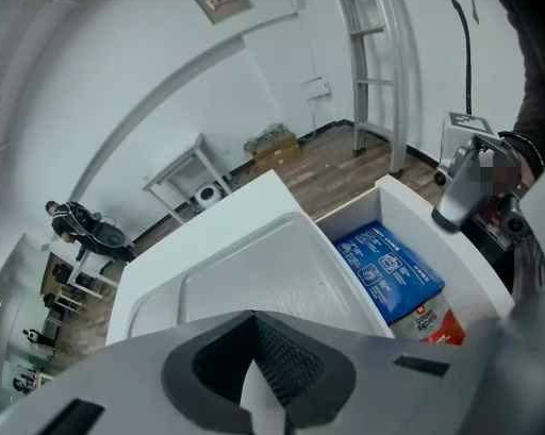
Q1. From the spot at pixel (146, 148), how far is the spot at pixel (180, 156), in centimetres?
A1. It's about 81.7 centimetres.

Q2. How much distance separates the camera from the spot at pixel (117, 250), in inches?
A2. Estimated at 62.4 inches.

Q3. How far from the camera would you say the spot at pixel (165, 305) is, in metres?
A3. 0.130 metres from the camera.

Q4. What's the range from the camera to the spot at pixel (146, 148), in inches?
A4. I'd say 63.3 inches.

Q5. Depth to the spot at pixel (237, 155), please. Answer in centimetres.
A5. I'd say 206.0 centimetres.

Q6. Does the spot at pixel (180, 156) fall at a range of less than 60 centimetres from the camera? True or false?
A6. False.

